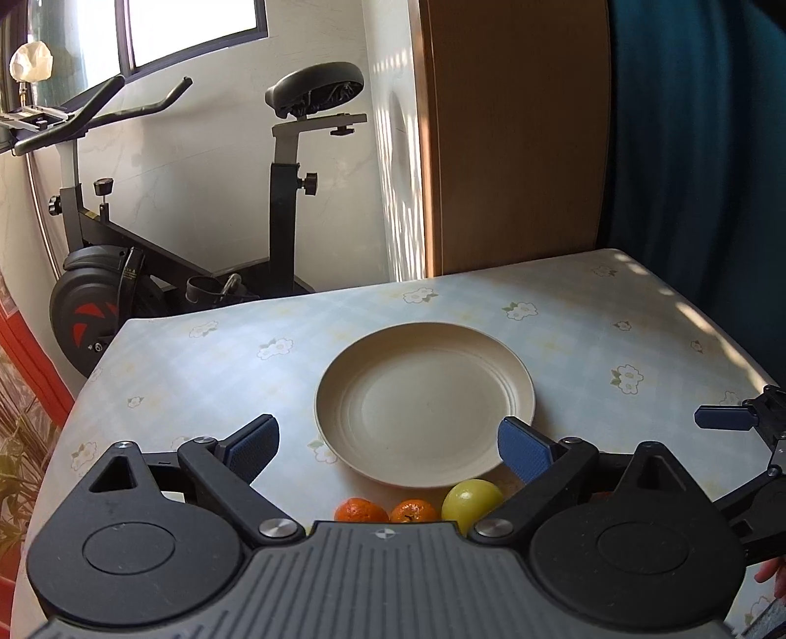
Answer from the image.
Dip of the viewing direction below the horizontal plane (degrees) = 35°
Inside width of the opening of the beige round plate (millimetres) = 179 mm
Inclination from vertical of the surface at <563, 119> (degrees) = 1°
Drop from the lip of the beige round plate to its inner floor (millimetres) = 22 mm
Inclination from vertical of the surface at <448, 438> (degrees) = 89°
